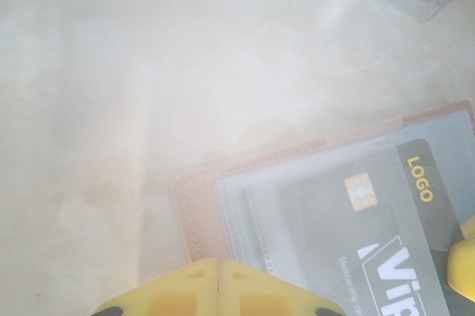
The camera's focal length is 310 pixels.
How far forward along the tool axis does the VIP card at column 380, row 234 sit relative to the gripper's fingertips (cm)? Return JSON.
{"value_cm": 1.3}
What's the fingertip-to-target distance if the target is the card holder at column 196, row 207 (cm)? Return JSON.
{"value_cm": 2.2}
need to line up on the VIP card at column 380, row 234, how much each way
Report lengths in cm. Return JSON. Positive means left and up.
{"left_cm": -5.3, "up_cm": 0.5}
